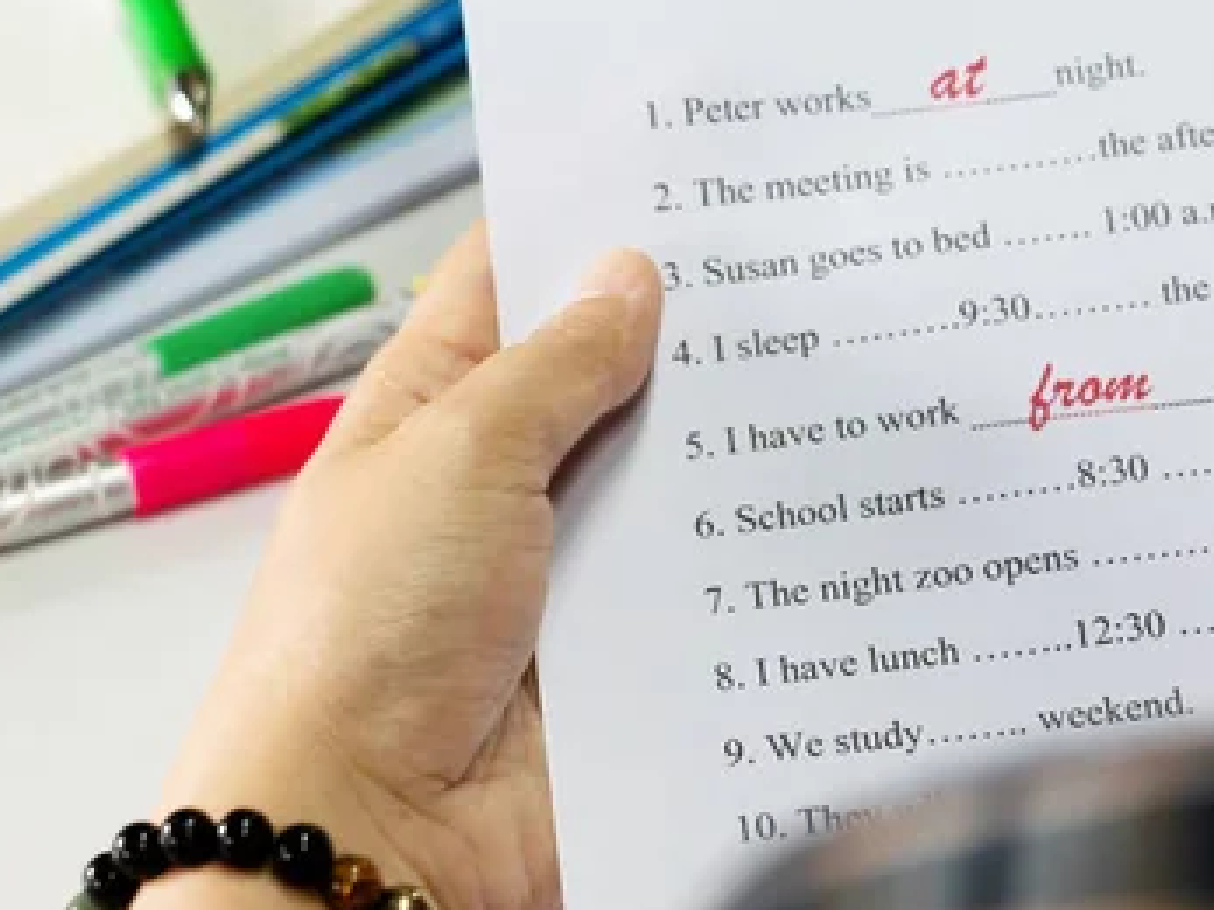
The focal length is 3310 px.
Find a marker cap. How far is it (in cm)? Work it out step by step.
Position in the image: (264, 320)
Edges: (159, 358), (376, 281)
Size in the image = sqrt((376 - 159)^2 + (358 - 281)^2) = 230 px
Real size: about 4.1 cm
Distance from the camera = focal length * real size / size in the image = 3310 * 4.1 / 230 = 59.0 cm
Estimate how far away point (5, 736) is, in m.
0.543
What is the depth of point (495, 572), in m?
0.488
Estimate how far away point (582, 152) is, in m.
0.502
